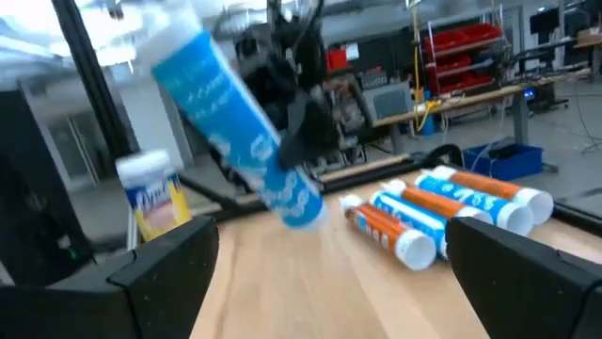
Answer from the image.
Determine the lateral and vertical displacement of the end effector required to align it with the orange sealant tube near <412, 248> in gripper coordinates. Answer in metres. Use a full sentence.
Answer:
Aligning the claw with the orange sealant tube near <412, 248> in the gripper's frame takes 0.131 metres right and 0.174 metres down.
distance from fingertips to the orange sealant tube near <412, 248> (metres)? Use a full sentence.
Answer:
The distance from the fingertips to the orange sealant tube near <412, 248> is 0.322 metres.
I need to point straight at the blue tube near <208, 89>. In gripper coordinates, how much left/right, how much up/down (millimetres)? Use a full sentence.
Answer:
In the gripper frame, pointing the fingers straight at the blue tube near <208, 89> calls for a shift of 74 millimetres left and 35 millimetres up.
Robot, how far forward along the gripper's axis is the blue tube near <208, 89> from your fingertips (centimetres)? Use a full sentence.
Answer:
To be level with the blue tube near <208, 89>, the gripper must still advance 11.5 centimetres.
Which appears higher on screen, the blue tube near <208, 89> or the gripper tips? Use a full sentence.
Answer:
The blue tube near <208, 89> is higher in the shot.
